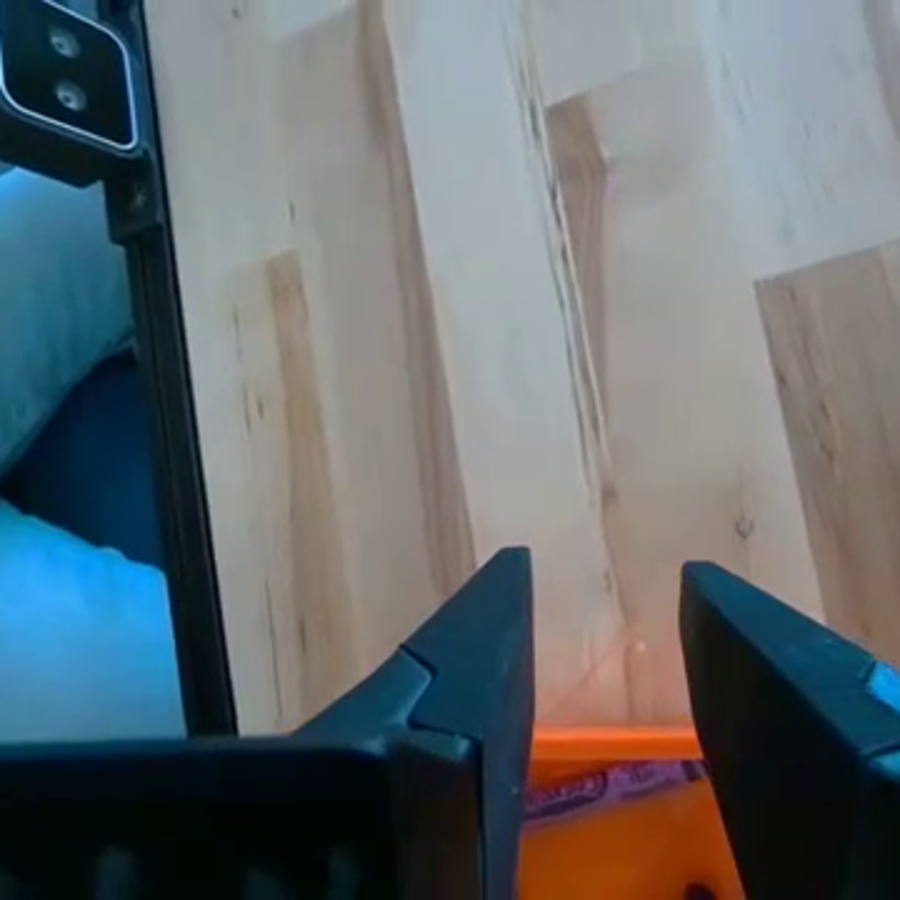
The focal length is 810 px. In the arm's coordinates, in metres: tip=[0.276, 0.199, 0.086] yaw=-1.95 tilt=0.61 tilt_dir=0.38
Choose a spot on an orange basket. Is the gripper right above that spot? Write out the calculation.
Orange basket: pixel (643, 848)
Spot straight below the gripper: (768, 552)
Gap right in the image ≈ -0.031 m
Gap up in the image ≈ -0.075 m
Image right, in the arm's axes = (cos(yaw), sin(yaw)) = (cos(-1.95), sin(-1.95)) = (-0.370, -0.929)
Image up, in the arm's axes = (-sin(yaw), cos(yaw)) = (0.929, -0.370)
Move = gap right × image right + gap up × image up = -0.031 × (-0.370, -0.929) + (-0.075) × (0.929, -0.370) = (-0.058, 0.057) m
New position = tip + move = (0.276, 0.199) + (-0.058, 0.057) = (0.218, 0.256) m
Length of the move = √((-0.058)² + 0.057²) = 0.081 m
Lined up (within 0.02 m)? 0.081 ≥ 0.02, so no
